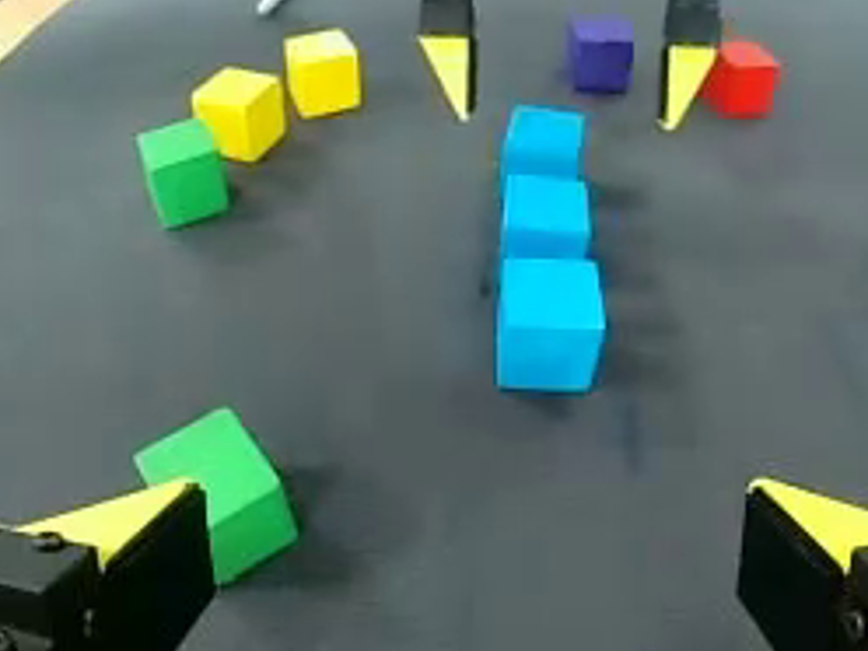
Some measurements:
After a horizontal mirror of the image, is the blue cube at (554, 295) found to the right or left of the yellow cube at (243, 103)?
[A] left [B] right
A
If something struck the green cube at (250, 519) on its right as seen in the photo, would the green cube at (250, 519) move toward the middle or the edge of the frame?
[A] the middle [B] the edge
B
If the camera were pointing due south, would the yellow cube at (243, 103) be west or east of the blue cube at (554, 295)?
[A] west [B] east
B
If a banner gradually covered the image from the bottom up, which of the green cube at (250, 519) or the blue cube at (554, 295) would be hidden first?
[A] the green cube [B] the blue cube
A
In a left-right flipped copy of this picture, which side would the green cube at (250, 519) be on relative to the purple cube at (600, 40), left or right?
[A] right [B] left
A
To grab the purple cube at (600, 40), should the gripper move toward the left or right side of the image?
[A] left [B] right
B
